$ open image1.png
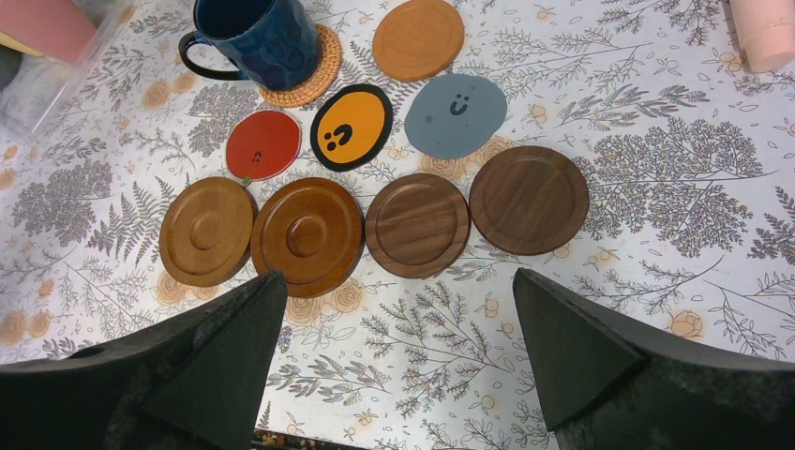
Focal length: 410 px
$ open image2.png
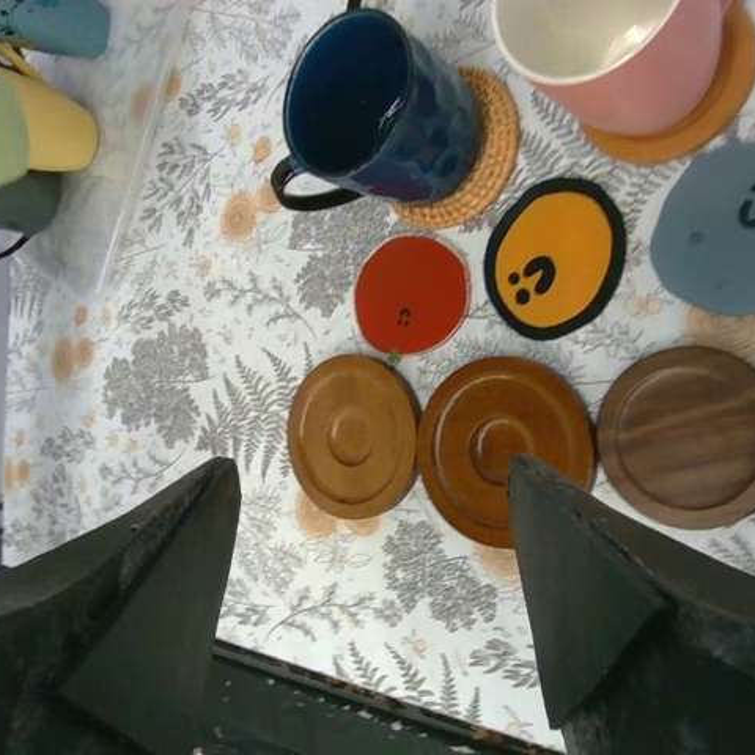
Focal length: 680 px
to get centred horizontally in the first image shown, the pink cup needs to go right.
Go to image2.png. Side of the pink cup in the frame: right.
